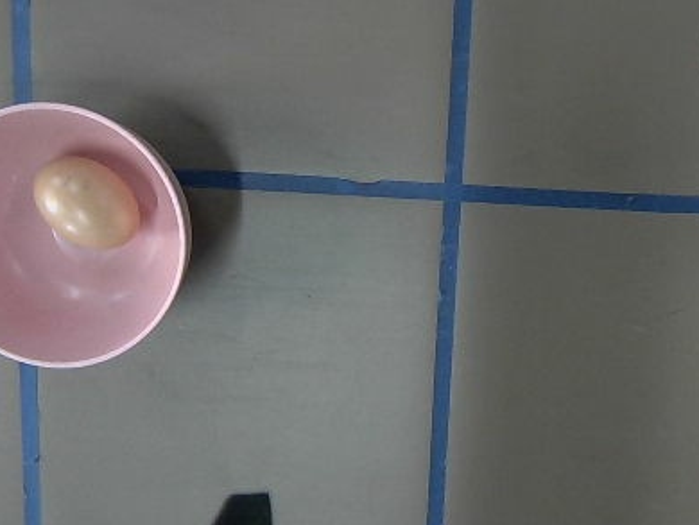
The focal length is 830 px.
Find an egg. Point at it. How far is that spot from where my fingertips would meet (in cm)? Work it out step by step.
Where the fingertips would meet: pixel (520, 511), depth ≈ 16.0 cm
Egg: pixel (83, 197), depth ≈ 44.3 cm
Ahead = object depth − fingertip depth = 44.3 − 16.0 = 28.3 cm
Right of the fingertips ≈ -21.3 cm
Down from the fingertips ≈ -6.5 cm
Total distance = √(ahead² + right² + down²) = √(28.3² + (-21.3)² + (-6.5)²) = 36.0 cm
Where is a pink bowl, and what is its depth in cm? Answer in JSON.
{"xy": [51, 301], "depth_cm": 45.1}
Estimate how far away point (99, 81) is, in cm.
46.1
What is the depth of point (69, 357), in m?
0.428
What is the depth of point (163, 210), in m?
0.454
